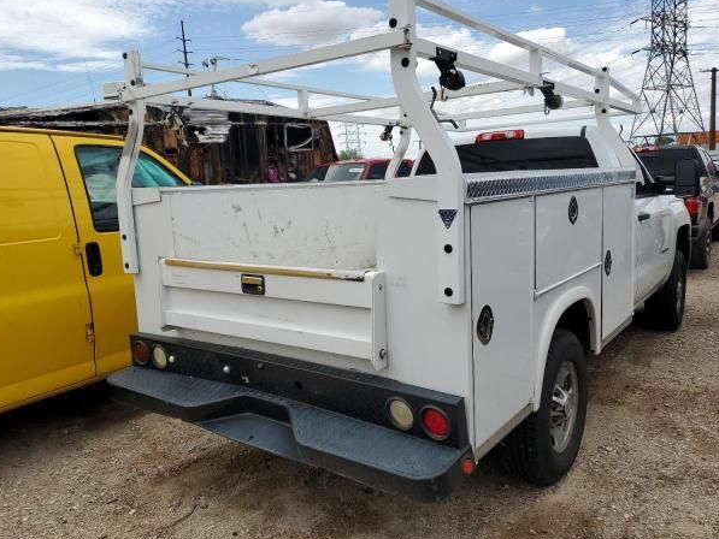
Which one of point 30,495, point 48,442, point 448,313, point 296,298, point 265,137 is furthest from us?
point 265,137

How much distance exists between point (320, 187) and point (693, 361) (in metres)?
3.91

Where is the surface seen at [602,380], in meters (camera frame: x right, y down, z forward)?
(1.87, 0.86, 4.66)

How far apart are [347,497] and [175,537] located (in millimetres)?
851

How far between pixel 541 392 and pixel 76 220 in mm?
2947

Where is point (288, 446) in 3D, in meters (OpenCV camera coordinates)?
(-0.30, 0.76, 2.58)

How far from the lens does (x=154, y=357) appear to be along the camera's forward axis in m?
3.29

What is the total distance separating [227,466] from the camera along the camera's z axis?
3.48 meters

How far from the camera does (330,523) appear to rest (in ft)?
9.44

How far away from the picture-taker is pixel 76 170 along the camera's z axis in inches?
154

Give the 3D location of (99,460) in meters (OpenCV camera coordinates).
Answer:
(-1.57, 1.15, 3.64)

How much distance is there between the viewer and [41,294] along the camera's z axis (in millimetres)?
3584

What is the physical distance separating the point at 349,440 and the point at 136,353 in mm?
1591

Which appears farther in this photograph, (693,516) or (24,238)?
(24,238)

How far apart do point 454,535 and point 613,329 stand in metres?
1.86

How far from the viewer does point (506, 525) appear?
9.23ft

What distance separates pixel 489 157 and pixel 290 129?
14.6 metres

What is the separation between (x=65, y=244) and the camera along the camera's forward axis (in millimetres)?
3722

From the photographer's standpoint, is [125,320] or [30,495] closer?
[30,495]

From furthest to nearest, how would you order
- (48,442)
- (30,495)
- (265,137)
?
(265,137), (48,442), (30,495)

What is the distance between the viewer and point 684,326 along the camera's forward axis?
6091mm

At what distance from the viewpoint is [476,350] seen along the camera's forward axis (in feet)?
7.50

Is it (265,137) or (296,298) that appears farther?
(265,137)
